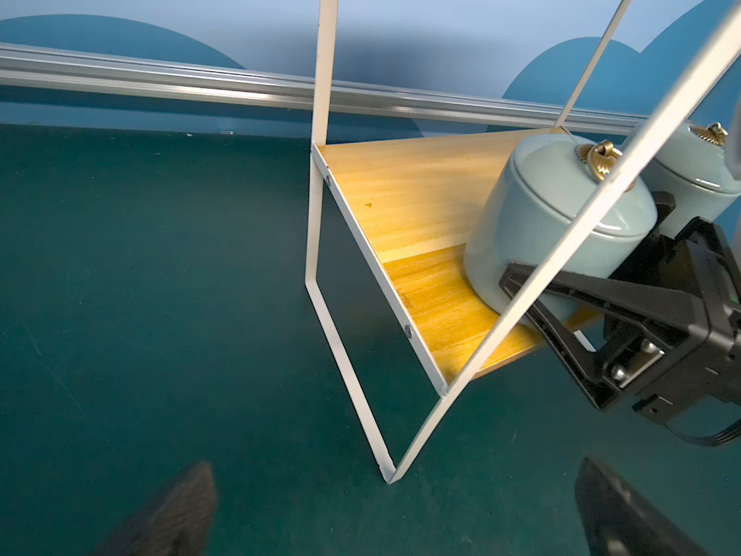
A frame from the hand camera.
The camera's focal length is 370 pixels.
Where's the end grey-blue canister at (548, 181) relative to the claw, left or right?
right
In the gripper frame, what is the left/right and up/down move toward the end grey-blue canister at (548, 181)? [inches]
right by 2.8, up by 1.6
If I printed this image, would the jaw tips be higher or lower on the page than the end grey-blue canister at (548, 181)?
lower
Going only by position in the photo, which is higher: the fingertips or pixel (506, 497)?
the fingertips
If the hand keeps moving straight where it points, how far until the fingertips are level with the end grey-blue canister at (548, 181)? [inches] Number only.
4.0
